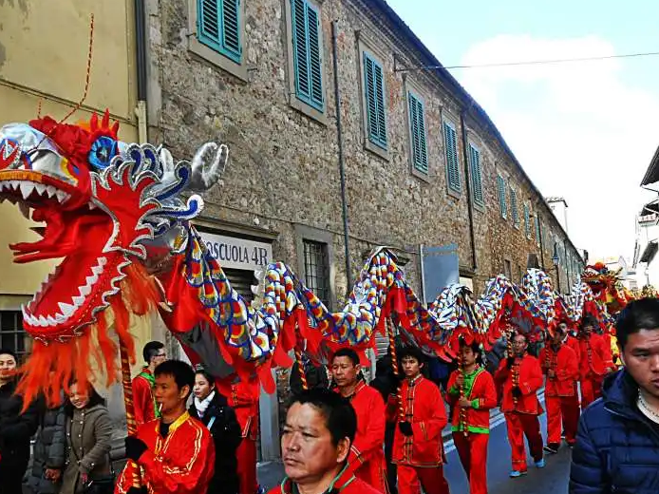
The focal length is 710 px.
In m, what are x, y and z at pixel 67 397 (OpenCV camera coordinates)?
(-2.02, 1.16, 5.47)

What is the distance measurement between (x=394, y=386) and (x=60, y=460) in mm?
3356

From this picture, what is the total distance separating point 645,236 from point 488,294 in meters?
50.0

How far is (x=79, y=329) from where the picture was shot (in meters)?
3.26

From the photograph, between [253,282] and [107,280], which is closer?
[107,280]

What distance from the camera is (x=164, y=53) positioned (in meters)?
8.51

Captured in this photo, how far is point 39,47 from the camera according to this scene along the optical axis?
705cm

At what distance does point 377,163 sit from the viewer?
14.3m

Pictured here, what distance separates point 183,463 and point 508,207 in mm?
24301

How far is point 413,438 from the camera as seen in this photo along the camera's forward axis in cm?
611

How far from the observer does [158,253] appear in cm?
384

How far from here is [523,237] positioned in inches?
1167

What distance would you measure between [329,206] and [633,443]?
9.59 m

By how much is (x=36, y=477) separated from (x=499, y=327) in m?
5.94

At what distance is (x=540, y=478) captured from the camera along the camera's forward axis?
837 cm

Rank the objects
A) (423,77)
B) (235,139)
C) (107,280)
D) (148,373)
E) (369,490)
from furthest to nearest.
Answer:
(423,77), (235,139), (148,373), (107,280), (369,490)

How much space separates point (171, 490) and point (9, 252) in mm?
3656

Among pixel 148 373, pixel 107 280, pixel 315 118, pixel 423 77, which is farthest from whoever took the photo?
pixel 423 77

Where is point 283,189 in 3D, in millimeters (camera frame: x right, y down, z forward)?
(-691, -862, 10688)

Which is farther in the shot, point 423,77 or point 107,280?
point 423,77

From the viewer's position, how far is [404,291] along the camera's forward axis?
258 inches

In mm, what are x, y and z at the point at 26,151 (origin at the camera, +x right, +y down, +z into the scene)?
(-1307, -411, 3058)

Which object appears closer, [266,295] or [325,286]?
[266,295]
